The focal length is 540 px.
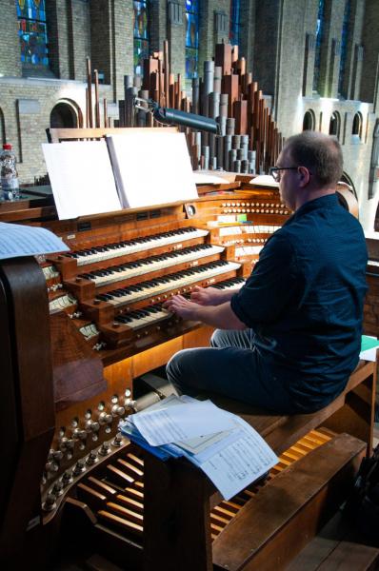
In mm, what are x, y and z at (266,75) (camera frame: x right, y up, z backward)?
(2352, 6443, -16719)

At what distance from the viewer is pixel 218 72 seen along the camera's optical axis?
603 cm

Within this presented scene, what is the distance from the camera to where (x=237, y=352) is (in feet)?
6.97

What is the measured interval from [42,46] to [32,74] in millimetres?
807

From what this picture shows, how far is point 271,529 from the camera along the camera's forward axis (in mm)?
1821

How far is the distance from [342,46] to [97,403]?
71.4 ft

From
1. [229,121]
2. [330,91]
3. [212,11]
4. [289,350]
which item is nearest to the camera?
[289,350]

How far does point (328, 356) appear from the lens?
1.91 meters

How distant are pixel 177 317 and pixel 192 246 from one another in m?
0.72

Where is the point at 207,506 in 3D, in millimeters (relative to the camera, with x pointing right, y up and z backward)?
(51, -643, -1582)

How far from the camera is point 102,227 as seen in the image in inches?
114

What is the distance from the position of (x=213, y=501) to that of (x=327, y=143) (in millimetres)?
1284

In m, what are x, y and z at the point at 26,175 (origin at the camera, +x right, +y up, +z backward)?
(-3.17, 2.13, -10.56)

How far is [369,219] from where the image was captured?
2272cm

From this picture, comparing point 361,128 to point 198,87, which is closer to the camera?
point 198,87

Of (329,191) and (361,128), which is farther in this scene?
(361,128)

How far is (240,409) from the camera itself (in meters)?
1.95

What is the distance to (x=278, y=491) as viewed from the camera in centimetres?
207

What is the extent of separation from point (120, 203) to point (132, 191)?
0.11 m

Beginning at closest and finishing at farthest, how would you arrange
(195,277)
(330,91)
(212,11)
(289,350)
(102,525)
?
(289,350)
(102,525)
(195,277)
(212,11)
(330,91)

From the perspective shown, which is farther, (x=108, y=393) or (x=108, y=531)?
(x=108, y=393)

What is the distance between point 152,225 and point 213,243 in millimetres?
444

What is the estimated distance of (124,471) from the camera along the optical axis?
257 centimetres
